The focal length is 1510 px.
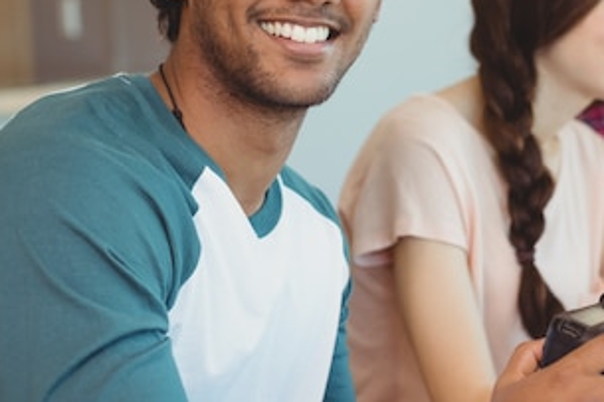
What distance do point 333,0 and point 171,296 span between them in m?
0.31

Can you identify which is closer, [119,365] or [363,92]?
[119,365]

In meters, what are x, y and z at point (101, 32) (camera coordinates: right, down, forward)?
(-0.44, -0.37, 3.35)

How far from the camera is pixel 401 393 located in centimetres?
189

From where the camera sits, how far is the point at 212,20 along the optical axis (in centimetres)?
131

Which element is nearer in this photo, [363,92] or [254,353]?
[254,353]

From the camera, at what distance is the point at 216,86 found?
1307 millimetres

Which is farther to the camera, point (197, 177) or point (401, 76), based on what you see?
point (401, 76)

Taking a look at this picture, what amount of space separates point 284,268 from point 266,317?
60mm

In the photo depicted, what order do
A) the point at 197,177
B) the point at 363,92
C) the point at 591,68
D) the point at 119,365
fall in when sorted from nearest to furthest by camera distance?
the point at 119,365, the point at 197,177, the point at 591,68, the point at 363,92

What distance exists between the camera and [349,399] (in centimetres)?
151

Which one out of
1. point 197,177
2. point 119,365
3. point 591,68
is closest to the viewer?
point 119,365

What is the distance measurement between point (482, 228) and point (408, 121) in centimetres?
16

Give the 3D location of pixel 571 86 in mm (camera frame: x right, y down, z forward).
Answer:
(344, -147, 1905)

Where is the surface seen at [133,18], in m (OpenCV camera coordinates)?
(-0.35, -0.38, 3.19)

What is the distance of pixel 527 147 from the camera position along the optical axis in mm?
1863

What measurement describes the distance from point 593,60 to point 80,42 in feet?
6.22

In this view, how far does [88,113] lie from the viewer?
1.20 metres

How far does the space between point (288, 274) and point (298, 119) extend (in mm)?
137

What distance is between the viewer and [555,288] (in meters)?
1.88

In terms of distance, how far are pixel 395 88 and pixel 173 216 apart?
7.31 ft

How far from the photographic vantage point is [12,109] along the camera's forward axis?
2.80 metres

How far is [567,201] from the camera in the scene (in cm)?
195
